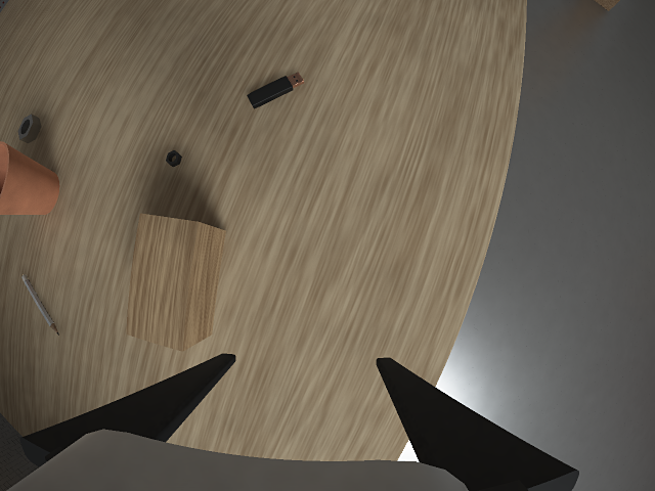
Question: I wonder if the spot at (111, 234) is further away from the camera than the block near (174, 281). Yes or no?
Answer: yes

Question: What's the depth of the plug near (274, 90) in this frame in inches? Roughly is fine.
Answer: 10 inches

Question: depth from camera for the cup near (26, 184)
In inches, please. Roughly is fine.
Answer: 8 inches

